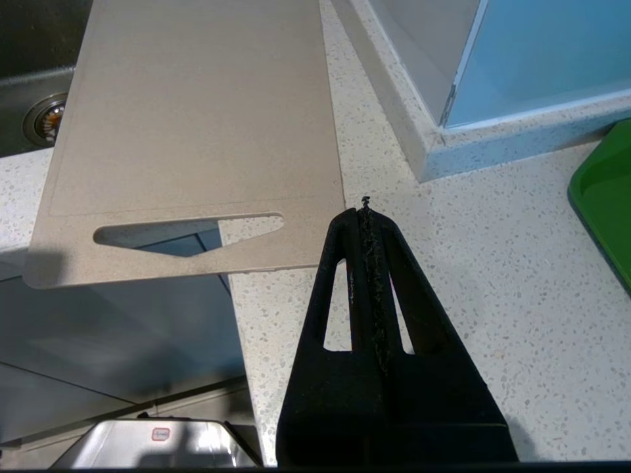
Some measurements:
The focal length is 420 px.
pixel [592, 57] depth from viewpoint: 0.287 metres
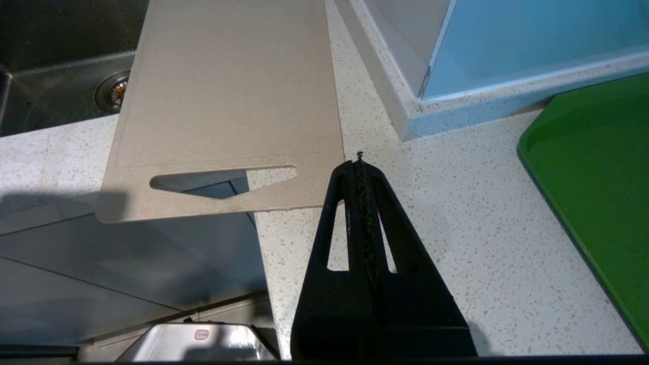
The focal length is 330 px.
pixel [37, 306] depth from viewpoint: 0.584 metres
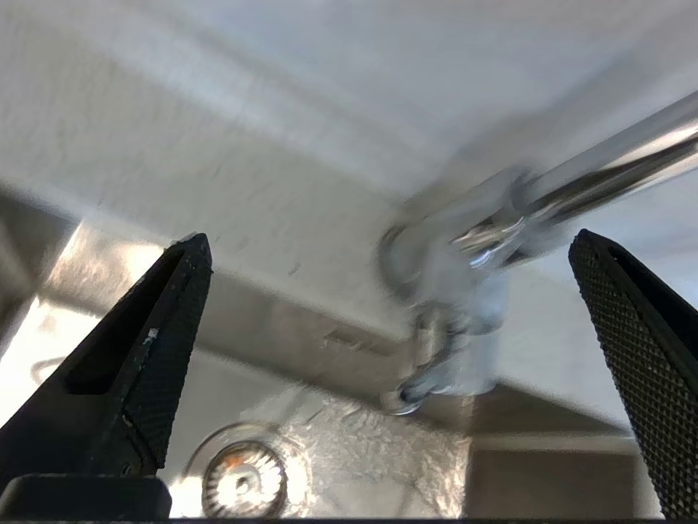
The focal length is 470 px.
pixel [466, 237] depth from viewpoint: 0.227 metres
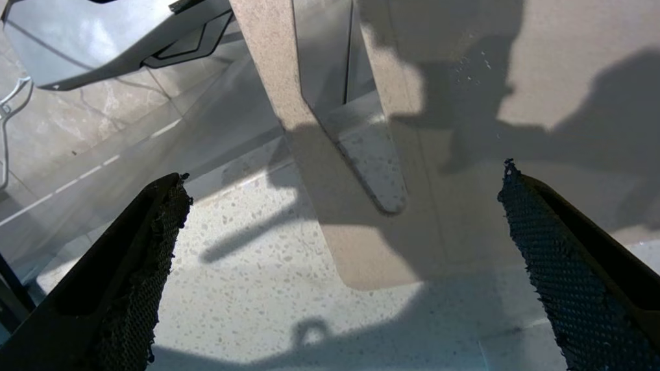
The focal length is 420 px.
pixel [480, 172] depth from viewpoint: 0.200 metres
